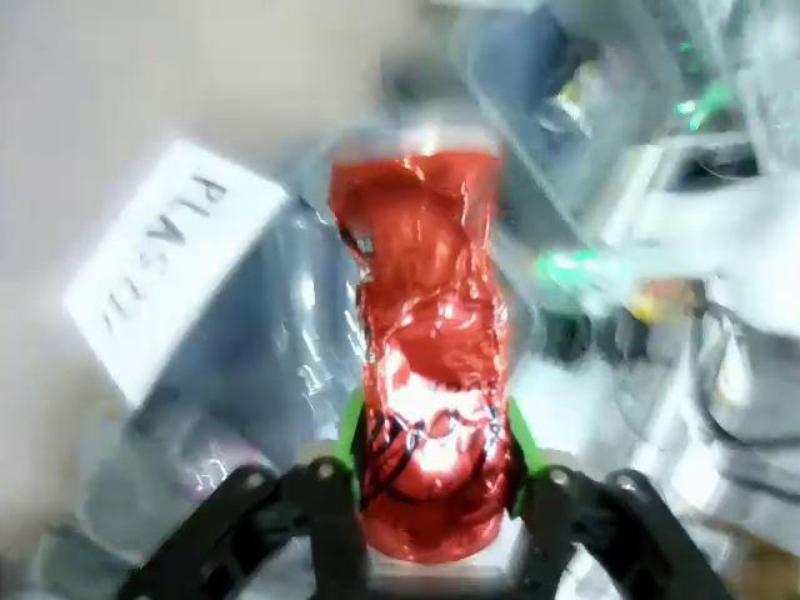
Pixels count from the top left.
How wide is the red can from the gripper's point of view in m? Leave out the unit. 0.039
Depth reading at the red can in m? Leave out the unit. 0.121
